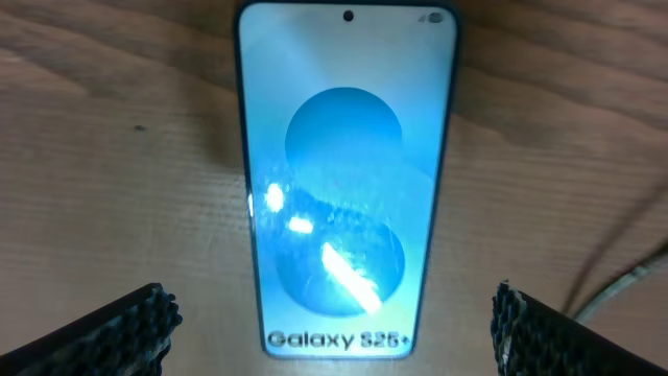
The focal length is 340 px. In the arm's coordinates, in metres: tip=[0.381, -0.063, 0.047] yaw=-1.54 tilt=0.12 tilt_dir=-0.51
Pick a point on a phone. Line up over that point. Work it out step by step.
Phone: at (347, 64)
Where the gripper would land: (327, 229)
Offset right in the picture ≈ 0.007 m
Offset up in the picture ≈ 0.064 m
Picture right, in the arm's axes = (cos(yaw), sin(yaw)) = (cos(-1.54), sin(-1.54)) = (0.031, -1.000)
Picture up, in the arm's axes = (-sin(yaw), cos(yaw)) = (1.000, 0.031)
Move = offset right * picture right + offset up * picture up = 0.007 * (0.031, -1.000) + 0.064 * (1.000, 0.031) = (0.064, -0.005) m
Target = tip + move = (0.381, -0.063) + (0.064, -0.005) = (0.445, -0.068) m
Distance to move = sqrt(0.064^2 + (-0.005)^2) = 0.064 m
Lined up to begin with (within 0.02 m)? 0.064 >= 0.02, so no
